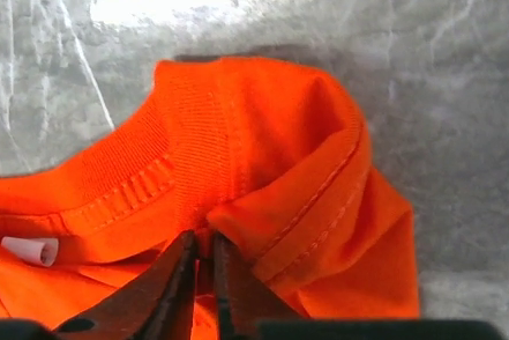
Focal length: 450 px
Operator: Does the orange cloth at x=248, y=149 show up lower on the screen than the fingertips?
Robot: no
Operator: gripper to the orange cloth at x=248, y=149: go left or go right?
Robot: right
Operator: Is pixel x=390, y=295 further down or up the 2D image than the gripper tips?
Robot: down
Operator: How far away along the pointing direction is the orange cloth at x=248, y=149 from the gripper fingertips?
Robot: about 0.9 centimetres
